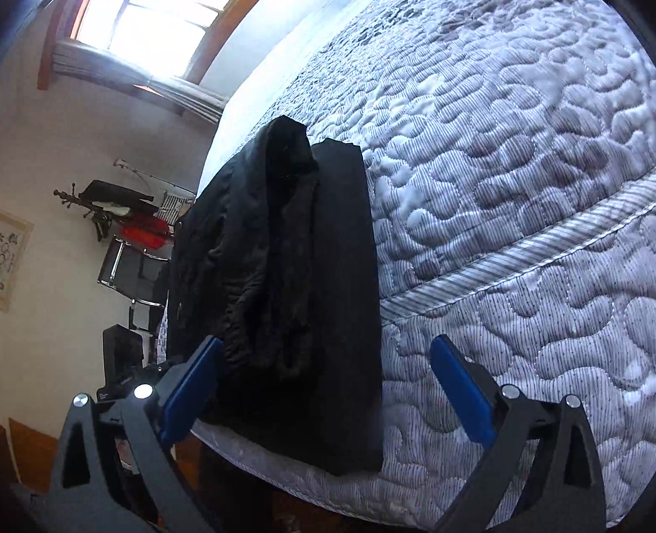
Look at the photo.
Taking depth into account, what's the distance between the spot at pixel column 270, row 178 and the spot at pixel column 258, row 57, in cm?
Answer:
Roughly 213.0 cm.
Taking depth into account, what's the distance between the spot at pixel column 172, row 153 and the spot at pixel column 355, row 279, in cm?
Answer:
Roughly 293.6 cm.
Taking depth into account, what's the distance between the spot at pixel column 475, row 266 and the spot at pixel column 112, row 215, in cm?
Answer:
Roughly 256.3 cm.
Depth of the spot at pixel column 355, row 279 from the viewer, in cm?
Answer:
I'd estimate 13.9 cm.
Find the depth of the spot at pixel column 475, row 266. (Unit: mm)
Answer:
Depth: 120 mm.
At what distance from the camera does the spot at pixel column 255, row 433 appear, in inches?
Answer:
5.9 in from the camera.
